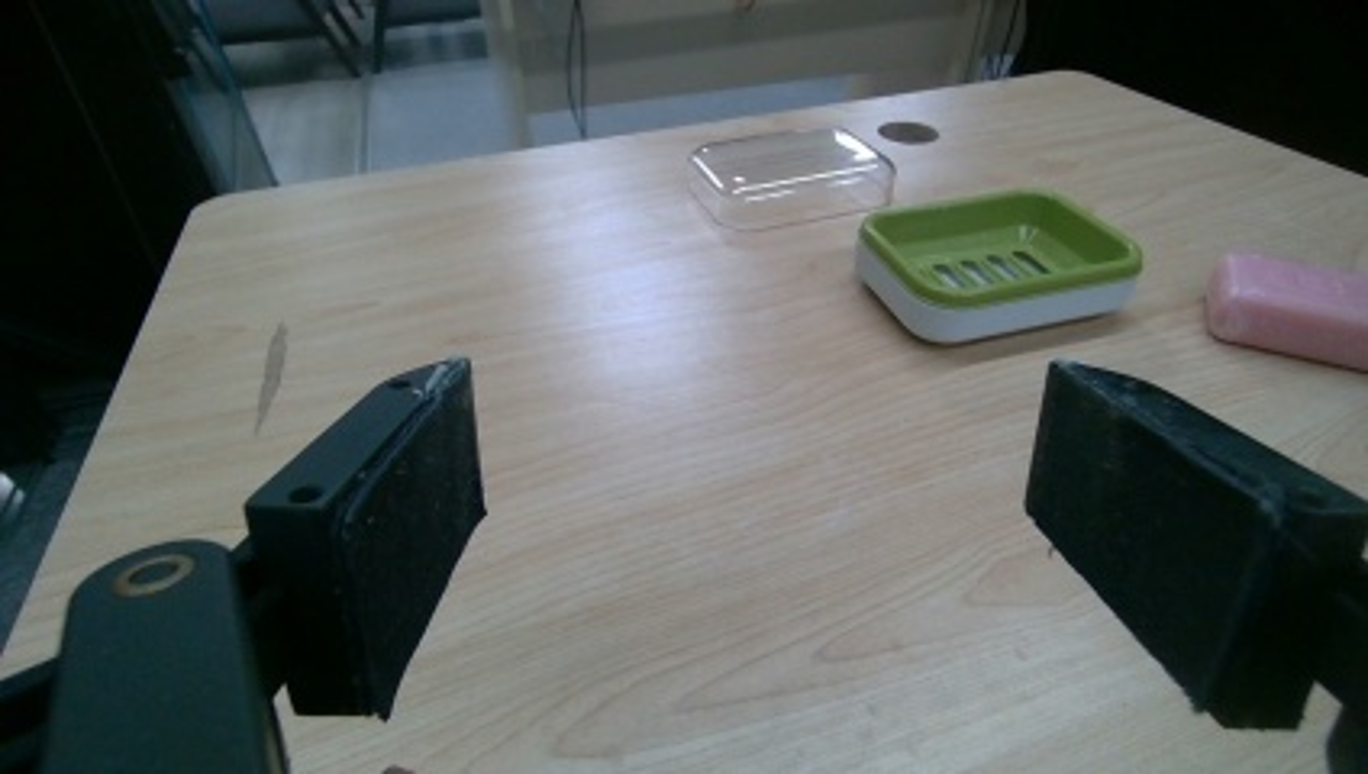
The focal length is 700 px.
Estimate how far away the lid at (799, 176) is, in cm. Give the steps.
True size ~ 13.7 cm
Endpoints: (690, 192), (888, 164)
Size in the image = sqrt((888 - 690)**2 + (192 - 164)**2) = 200 px
Depth = focal length * true size / size in the image = 700 * 13.7 / 200 = 48.0 cm
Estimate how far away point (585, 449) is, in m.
0.310
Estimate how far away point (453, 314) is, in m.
0.393
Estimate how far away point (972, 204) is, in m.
0.405
